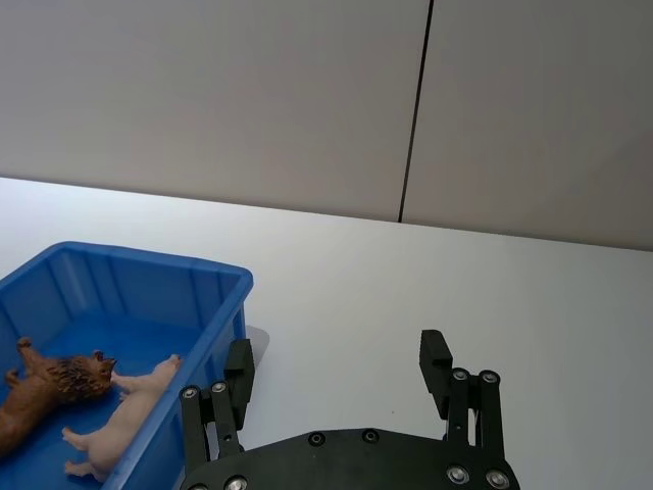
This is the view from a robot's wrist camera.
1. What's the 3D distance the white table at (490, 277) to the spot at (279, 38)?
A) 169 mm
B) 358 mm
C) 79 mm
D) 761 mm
B
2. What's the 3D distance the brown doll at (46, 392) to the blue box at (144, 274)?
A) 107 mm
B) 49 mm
A
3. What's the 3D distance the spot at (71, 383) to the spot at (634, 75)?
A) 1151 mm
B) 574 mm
B
